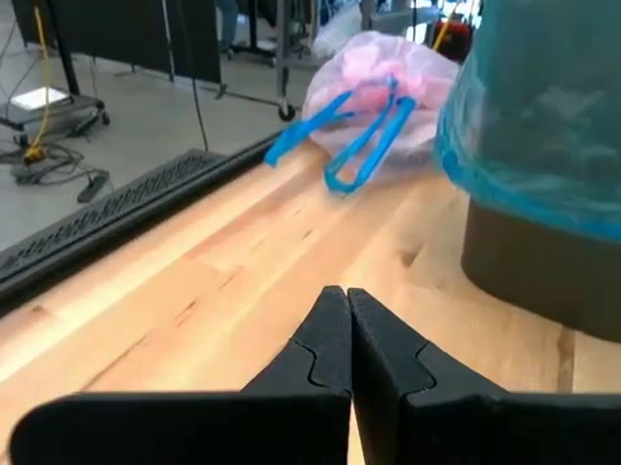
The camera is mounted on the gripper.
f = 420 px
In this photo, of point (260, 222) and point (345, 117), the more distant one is point (345, 117).
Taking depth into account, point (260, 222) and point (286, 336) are 15.6 cm apart.
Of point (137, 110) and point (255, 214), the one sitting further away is point (137, 110).
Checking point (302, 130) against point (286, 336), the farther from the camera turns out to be point (302, 130).
